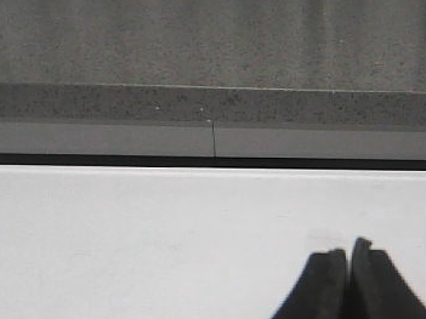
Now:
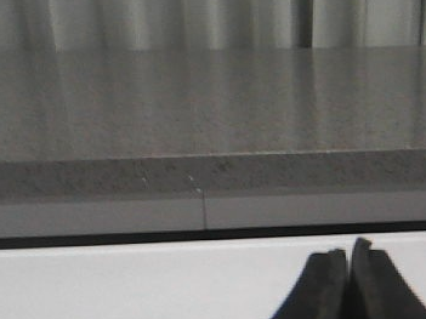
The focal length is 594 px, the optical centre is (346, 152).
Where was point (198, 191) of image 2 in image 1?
[208, 121]
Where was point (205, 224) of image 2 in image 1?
[215, 153]
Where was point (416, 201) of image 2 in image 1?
[416, 142]
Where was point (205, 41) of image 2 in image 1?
out of view
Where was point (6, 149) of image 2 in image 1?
[22, 69]
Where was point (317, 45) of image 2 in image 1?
out of view
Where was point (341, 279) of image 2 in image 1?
on the gripper
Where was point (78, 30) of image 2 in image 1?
out of view
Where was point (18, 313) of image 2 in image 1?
[42, 230]
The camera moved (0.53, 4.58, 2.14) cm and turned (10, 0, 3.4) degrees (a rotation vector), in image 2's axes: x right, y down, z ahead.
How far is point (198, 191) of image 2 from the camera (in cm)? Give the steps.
Same point in image 1: (208, 121)
Lens distortion: small
Corrected for the turn = (208, 121) rotated by (-10, 0, -3.4) degrees = (208, 233)
Parallax in y = 233 - 191 = 42 px
Pixels from centre = 233 - 152 = 81 px
Depth = (focal length * move down - pixels from centre * move ahead) / parallax = (594 * 4.58 - 81 * 2.14) / 42 = (2720.52 - 173.34) / 42 = 2547.18 / 42 = 60.6 cm
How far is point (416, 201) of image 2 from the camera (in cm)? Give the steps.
Same point in image 1: (416, 142)
Lens distortion: small
Corrected for the turn = (416, 142) rotated by (-10, 0, -3.4) degrees = (419, 242)
Parallax in y = 242 - 201 = 41 px
Pixels from centre = 242 - 152 = 90 px
Depth = (focal length * move down - pixels from centre * move ahead) / parallax = (594 * 4.58 - 90 * 2.14) / 41 = (2720.52 - 192.6) / 41 = 2527.92 / 41 = 61.7 cm
